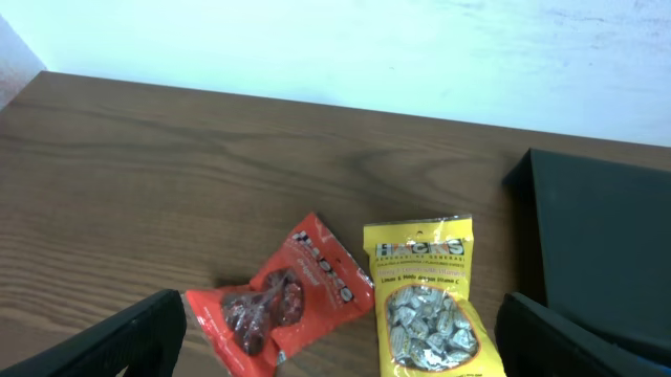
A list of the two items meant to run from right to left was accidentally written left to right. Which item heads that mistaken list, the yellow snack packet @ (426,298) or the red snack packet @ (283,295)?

The red snack packet.

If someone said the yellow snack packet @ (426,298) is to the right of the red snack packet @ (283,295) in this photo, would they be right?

Yes.

